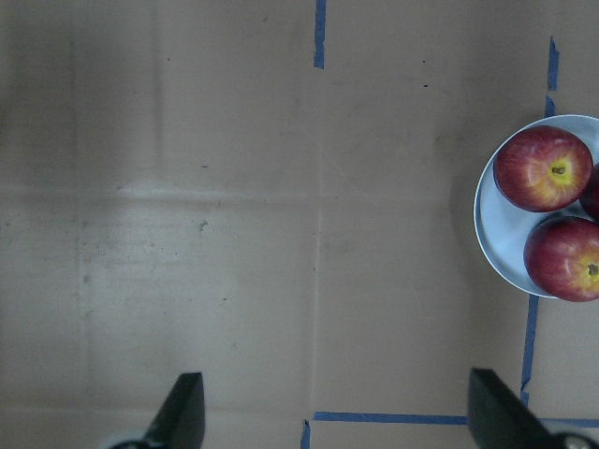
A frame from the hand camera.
the apple at 544,166 lateral side vs the fingertips ... right
the apple at 544,166 forward offset from the fingertips along the approach axis ... 8.9 inches
